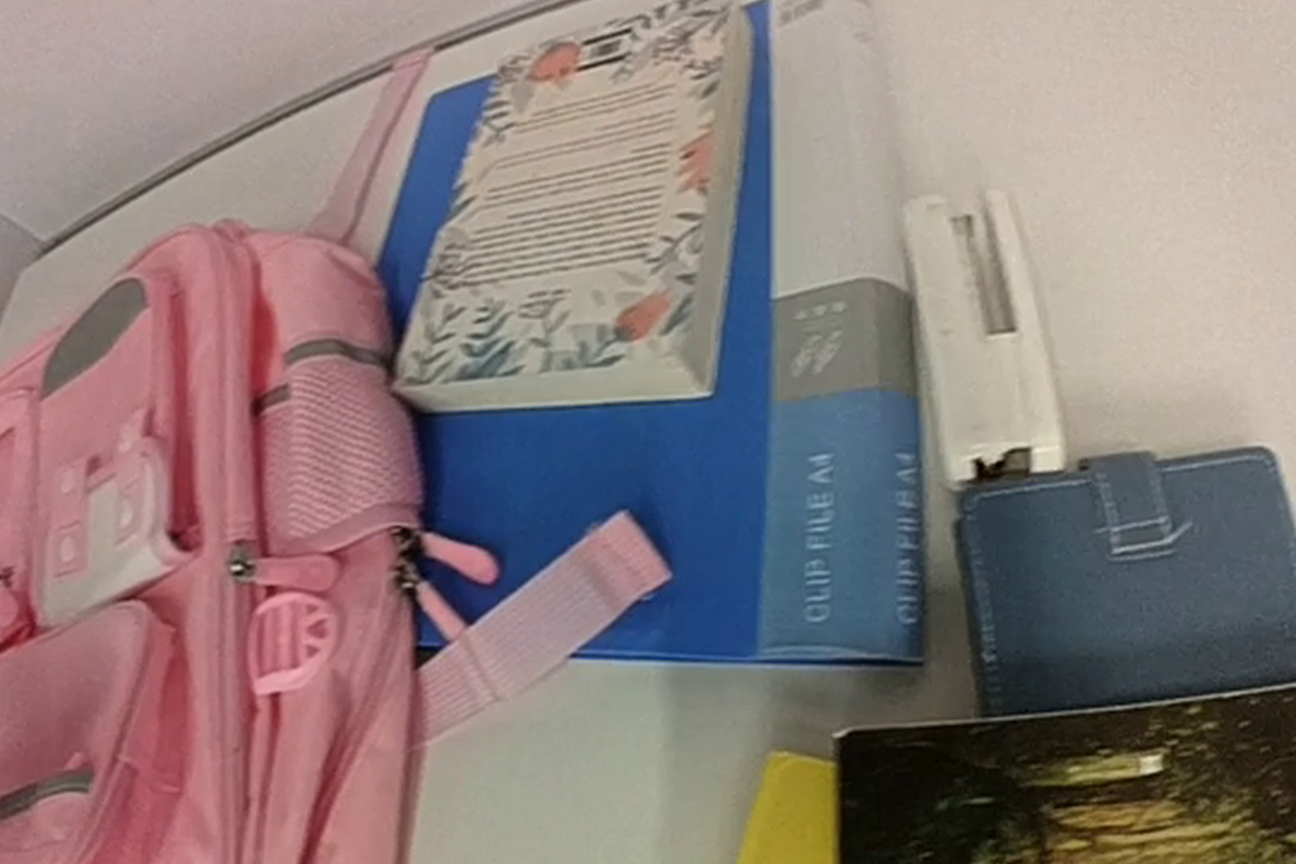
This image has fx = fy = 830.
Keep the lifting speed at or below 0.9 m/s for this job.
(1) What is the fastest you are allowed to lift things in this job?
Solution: I may lift at no more than 0.9 m/s.
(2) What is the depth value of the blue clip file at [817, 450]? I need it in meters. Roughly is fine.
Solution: 0.25 m
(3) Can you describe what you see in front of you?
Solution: I see a pale tabletop with a pink backpack, a floral book on a blue clip file, a white stapler, a blue case with a flap, and a dark picture-covered item next to something yellow.
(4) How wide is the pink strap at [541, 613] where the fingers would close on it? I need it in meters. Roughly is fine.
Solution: 0.03 m
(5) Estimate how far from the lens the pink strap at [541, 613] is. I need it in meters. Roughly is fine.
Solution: 0.28 m
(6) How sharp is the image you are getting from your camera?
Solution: Rather soft and blurry
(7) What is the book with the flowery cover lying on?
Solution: A blue clip file
